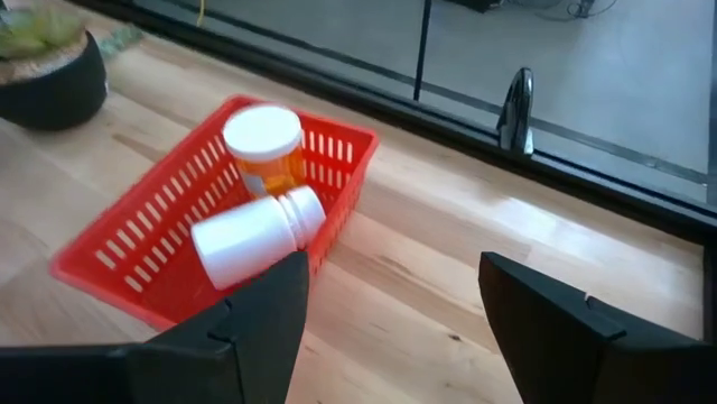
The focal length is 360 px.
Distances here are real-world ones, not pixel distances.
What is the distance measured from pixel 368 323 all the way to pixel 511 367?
0.13 meters

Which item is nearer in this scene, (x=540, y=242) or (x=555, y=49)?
(x=540, y=242)

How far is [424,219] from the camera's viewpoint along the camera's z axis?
0.26m

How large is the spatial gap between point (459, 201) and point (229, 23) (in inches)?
99.60

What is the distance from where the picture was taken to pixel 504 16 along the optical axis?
2372 mm

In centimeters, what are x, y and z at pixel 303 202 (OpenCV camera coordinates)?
(-3.7, 0.1, 21.5)

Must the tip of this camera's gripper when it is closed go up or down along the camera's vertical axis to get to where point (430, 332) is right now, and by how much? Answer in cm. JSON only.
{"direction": "down", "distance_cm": 5.6}

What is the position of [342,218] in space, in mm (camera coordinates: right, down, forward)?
(-14, 10, 222)

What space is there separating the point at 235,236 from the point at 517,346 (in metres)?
0.16

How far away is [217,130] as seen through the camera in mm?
243

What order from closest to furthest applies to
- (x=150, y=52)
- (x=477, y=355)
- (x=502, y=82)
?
(x=477, y=355) < (x=150, y=52) < (x=502, y=82)

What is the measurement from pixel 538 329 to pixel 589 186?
0.755ft

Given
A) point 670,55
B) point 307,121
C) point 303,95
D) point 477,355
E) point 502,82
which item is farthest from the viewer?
point 670,55

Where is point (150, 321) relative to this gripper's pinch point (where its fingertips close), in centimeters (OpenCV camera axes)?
(-10.4, 3.4, 4.8)

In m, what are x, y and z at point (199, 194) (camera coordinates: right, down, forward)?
(-0.110, -0.004, 0.239)

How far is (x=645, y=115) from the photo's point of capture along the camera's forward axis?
172.1cm

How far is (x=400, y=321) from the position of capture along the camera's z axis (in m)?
0.21

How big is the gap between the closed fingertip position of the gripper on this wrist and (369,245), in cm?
13.5

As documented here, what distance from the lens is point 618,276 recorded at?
0.23 metres

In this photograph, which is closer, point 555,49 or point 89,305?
point 89,305

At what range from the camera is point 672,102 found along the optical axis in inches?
70.38

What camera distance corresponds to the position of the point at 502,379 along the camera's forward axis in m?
0.19

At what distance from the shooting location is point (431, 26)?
228.5cm

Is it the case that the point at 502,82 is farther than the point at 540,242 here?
Yes

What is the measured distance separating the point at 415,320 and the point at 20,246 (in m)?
0.26

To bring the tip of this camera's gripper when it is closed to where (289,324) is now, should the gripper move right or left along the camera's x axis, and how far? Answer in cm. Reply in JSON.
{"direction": "left", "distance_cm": 2.9}

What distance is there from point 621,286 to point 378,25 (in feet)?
7.76
